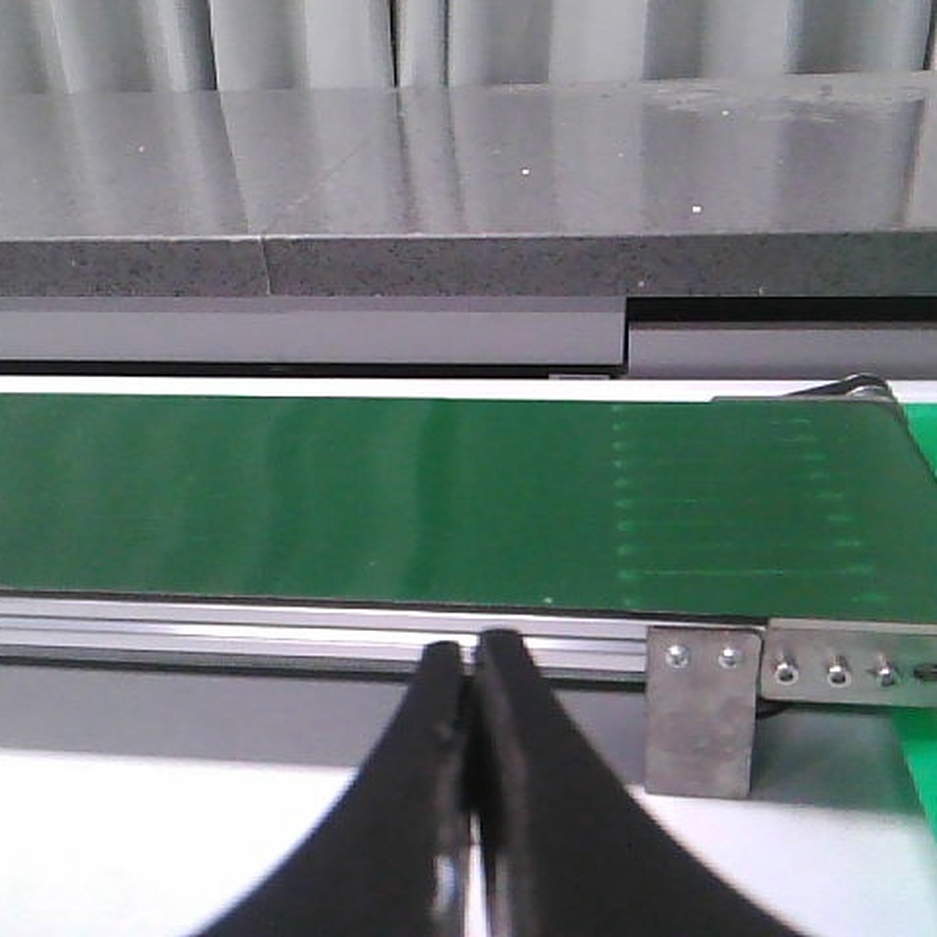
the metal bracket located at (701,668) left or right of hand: Right
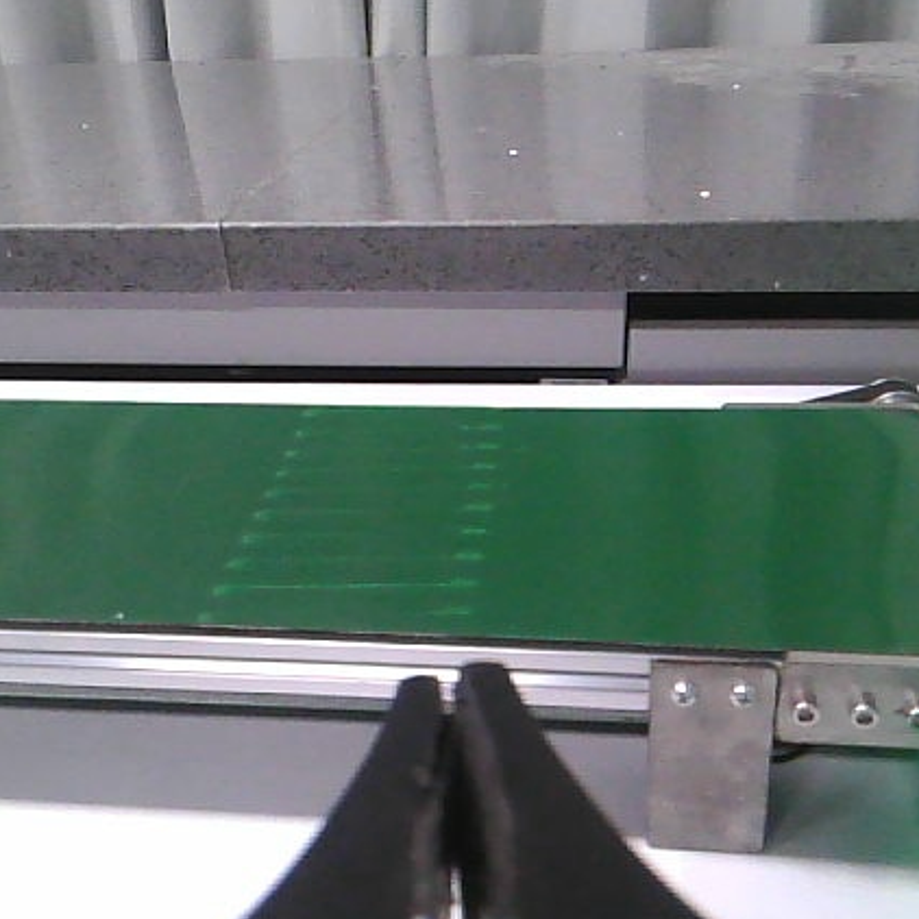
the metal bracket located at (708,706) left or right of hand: Right
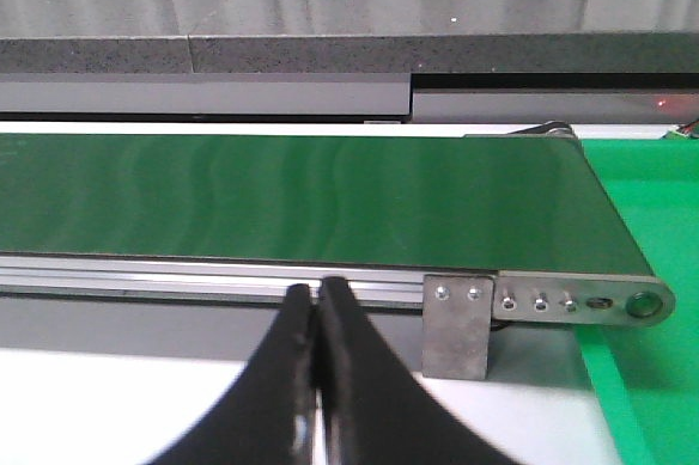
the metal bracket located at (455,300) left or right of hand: Right
